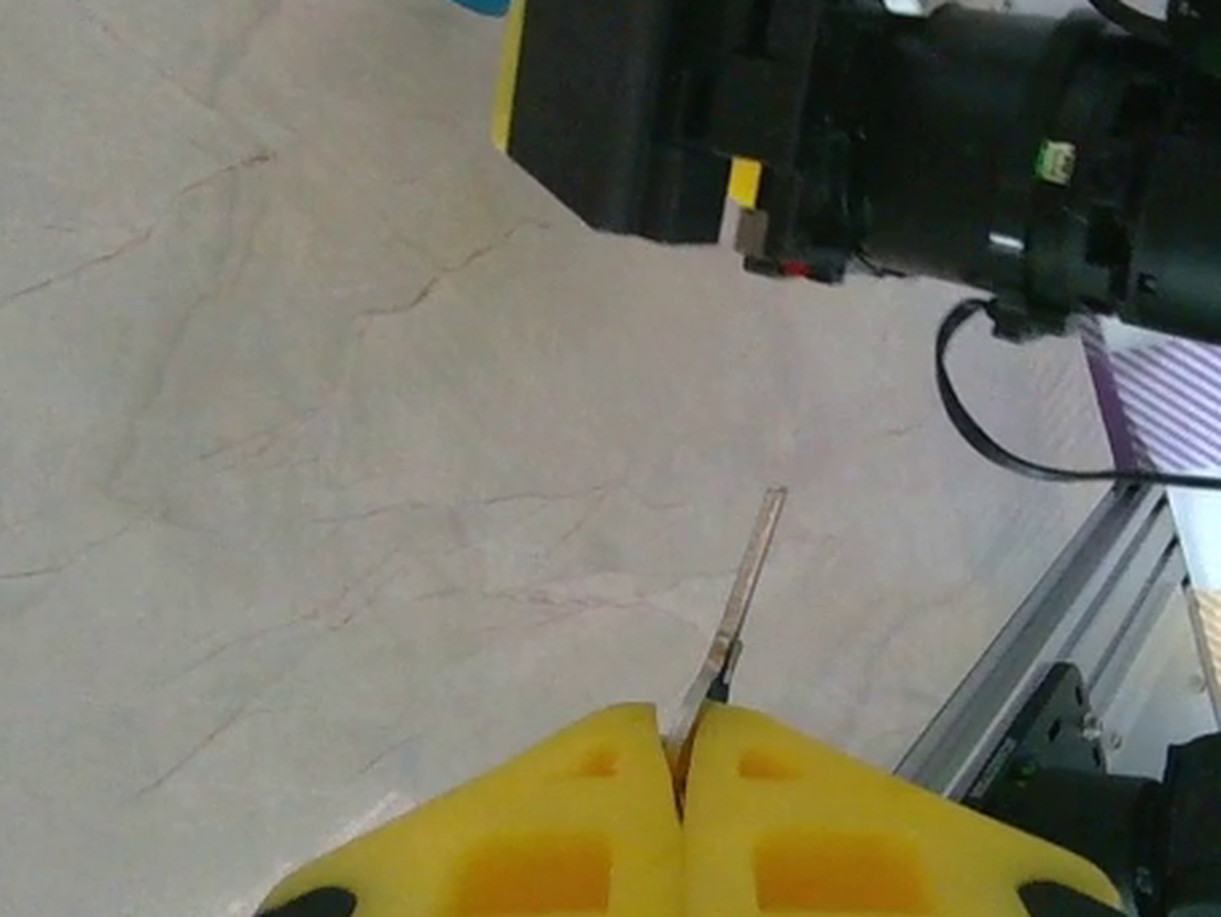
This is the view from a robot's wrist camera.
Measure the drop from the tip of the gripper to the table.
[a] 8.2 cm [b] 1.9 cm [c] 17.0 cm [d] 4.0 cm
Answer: c
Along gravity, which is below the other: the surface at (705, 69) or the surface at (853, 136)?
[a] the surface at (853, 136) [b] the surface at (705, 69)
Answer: b
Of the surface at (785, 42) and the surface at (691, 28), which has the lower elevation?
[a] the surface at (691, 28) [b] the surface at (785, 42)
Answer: a
